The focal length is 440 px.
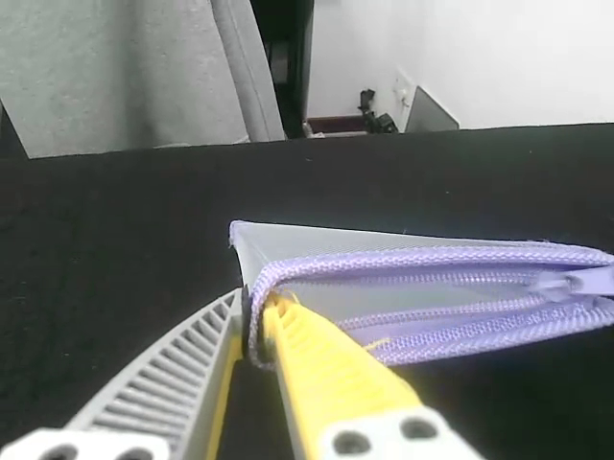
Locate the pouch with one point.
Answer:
(413,278)

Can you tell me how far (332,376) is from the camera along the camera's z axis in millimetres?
91

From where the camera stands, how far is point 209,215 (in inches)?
14.23

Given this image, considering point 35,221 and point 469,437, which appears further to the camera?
point 35,221

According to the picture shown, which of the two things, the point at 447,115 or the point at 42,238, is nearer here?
the point at 42,238

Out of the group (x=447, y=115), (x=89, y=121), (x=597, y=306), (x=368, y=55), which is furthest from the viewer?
(x=368, y=55)

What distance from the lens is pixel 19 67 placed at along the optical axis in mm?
501

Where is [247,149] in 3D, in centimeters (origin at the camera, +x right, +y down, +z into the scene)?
(-4.7, -7.3, 42.9)

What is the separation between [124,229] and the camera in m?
0.344

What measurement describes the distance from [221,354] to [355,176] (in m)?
0.324

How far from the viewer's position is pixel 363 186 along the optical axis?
1.306 ft

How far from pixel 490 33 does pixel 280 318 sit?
43.21 inches

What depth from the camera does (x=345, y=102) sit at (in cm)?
166.8

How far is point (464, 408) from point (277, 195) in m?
0.218

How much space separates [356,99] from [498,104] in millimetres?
723

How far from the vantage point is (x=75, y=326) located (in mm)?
275

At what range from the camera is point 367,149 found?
43.9cm

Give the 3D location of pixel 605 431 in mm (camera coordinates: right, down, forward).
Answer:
(171, 115, 237)
